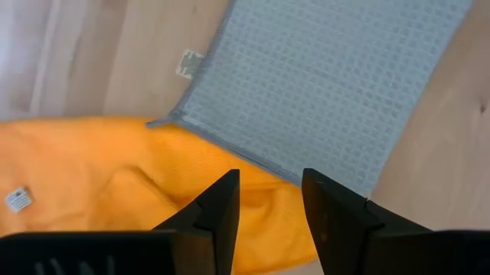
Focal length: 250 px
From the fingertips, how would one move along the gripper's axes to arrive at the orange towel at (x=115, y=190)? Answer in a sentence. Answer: Your fingertips get to the orange towel at (x=115, y=190) if you move the hand 0.132 meters left, 0.066 meters down and 0.099 meters forward.
